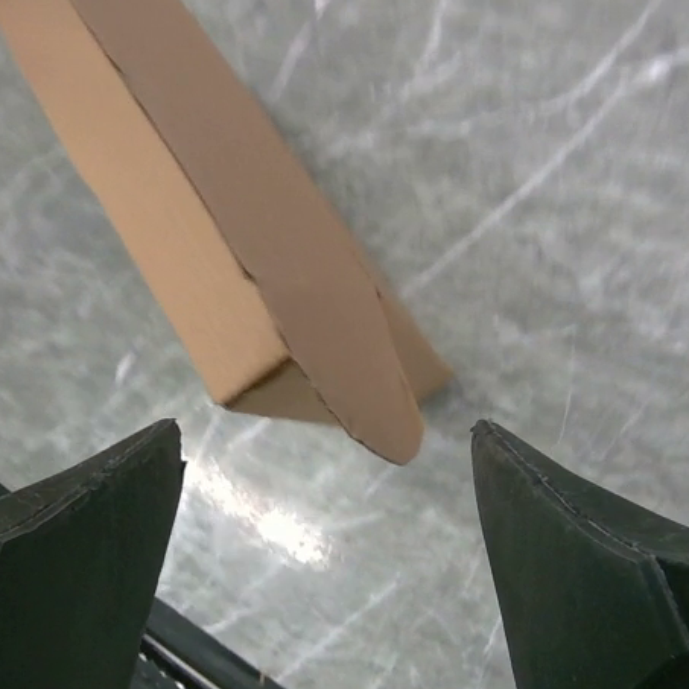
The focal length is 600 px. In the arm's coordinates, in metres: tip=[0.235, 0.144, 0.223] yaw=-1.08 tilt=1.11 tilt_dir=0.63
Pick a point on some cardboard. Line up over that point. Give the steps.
Cardboard: pixel (292, 327)
Spot straight below the gripper: (435, 468)
Error right in the picture: about -0.023 m
Error up in the picture: about 0.040 m
Picture right, in the arm's axes = (cos(yaw), sin(yaw)) = (cos(-1.08), sin(-1.08)) = (0.471, -0.882)
Picture up, in the arm's axes = (-sin(yaw), cos(yaw)) = (0.882, 0.471)
Move = error right * picture right + error up * picture up = -0.023 * (0.471, -0.882) + 0.040 * (0.882, 0.471) = (0.024, 0.039) m
Goal = tip + move = (0.235, 0.144) + (0.024, 0.039) = (0.259, 0.183) m
Length of the move = sqrt(0.024^2 + 0.039^2) = 0.046 m
Lined up before moving (within 0.02 m)? 0.046 >= 0.02, so no
